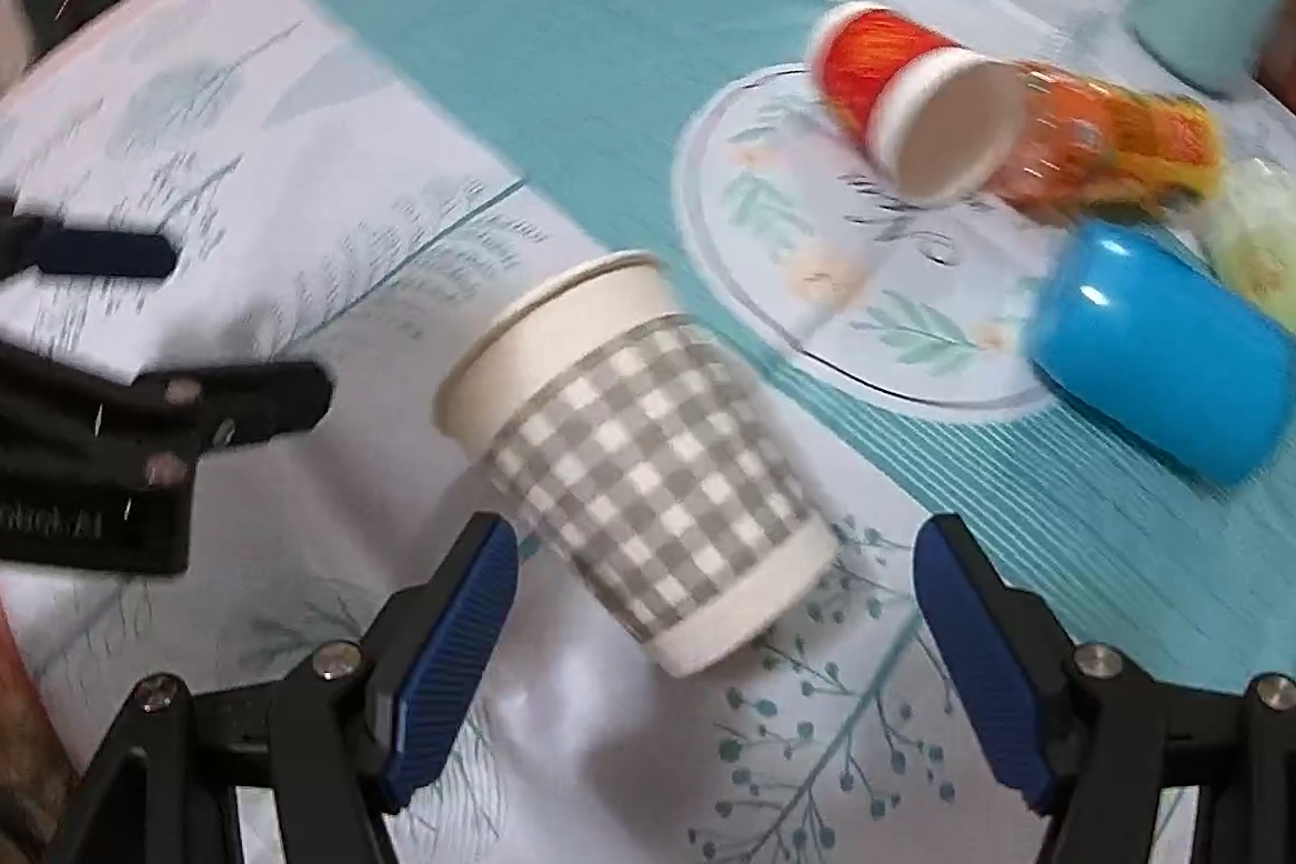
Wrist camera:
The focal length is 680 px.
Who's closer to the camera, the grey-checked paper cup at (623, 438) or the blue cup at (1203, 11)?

the grey-checked paper cup

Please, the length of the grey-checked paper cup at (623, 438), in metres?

around 0.08 metres

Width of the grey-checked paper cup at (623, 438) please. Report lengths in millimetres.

around 58 millimetres

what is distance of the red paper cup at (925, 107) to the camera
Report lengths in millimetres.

around 229 millimetres

